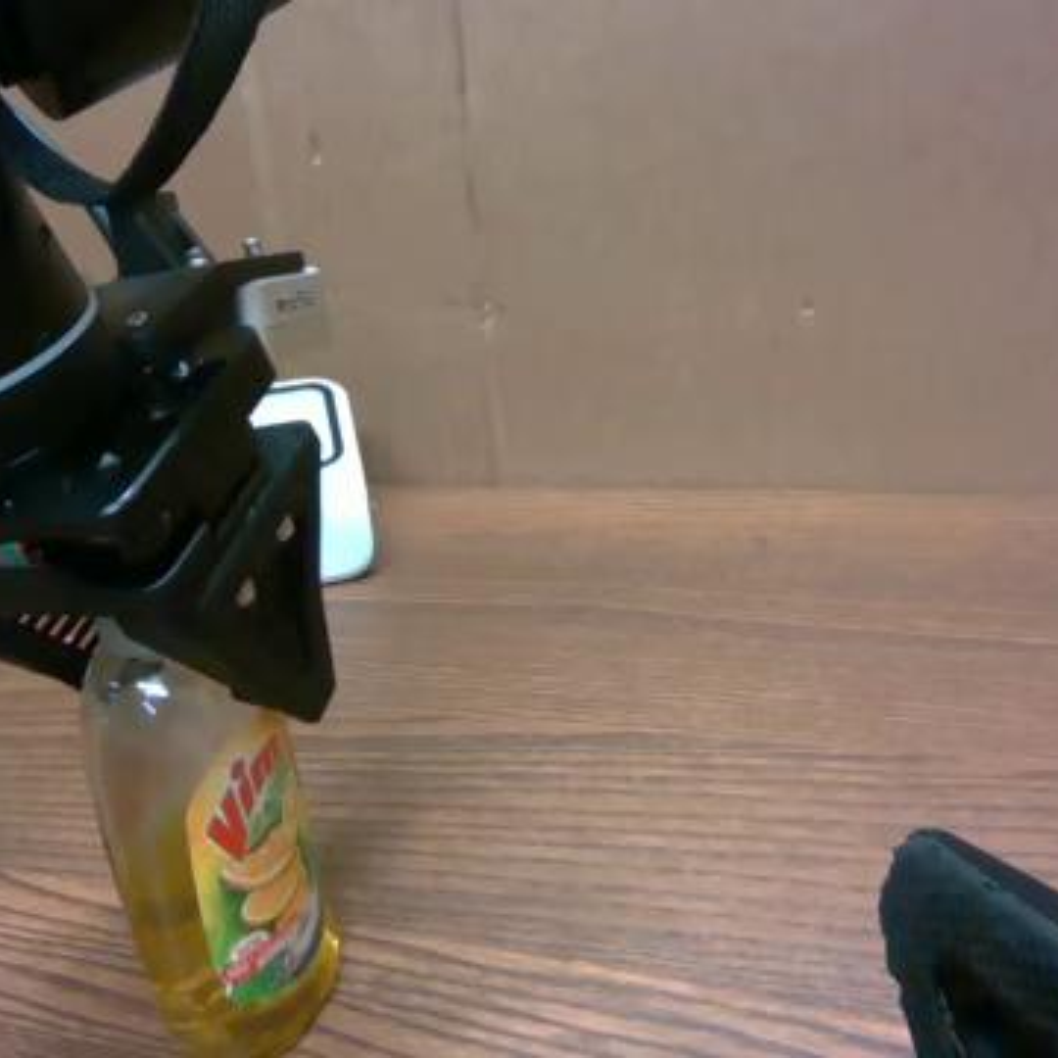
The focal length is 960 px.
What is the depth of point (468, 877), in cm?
33.9
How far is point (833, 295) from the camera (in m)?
0.549
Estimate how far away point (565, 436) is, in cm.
63.3
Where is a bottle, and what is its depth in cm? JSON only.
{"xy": [192, 777], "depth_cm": 23.9}
